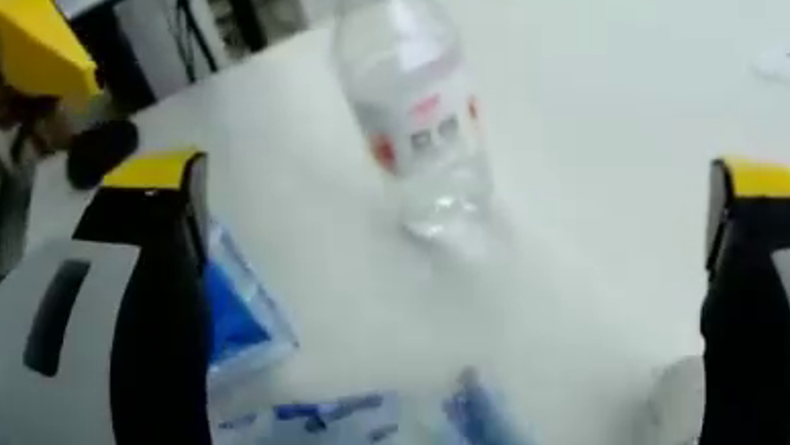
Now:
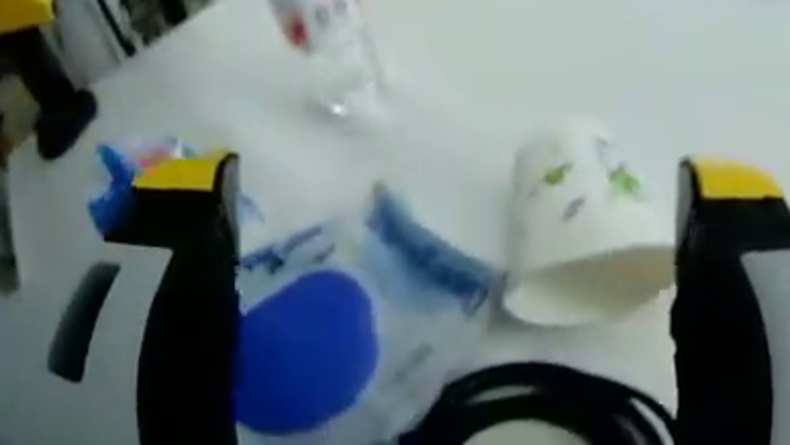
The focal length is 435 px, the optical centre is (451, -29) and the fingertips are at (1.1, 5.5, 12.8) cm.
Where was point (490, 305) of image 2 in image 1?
out of view
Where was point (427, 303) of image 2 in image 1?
out of view
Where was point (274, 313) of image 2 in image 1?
out of view
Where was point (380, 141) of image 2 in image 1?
[472, 290]
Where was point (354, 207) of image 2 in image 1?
[431, 383]
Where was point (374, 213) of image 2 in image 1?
[456, 400]
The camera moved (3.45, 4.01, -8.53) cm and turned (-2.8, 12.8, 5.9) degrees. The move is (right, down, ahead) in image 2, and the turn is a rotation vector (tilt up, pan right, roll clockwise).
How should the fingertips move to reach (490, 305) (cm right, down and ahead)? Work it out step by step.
In image 1: out of view, so can't triangulate
Depth: about 13.7 cm
Right of the camera: about 1.6 cm
Down from the camera: about 13.5 cm
Offset = (right, down, depth) - fingertips = (1.6, 13.5, 13.7) - (1.1, 5.5, 12.8) = (0.5, 8.0, 0.9) cm
Would closing now pinch that exact spot? no
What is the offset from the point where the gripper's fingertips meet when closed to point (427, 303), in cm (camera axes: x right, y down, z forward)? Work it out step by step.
In image 1: out of view, so can't triangulate
Depth: about 14.9 cm
Right of the camera: about -1.0 cm
Down from the camera: about 14.5 cm
Offset = (right, down, depth) - fingertips = (-1.0, 14.5, 14.9) - (1.1, 5.5, 12.8) = (-2.1, 9.0, 2.1) cm
Would closing now pinch that exact spot? no
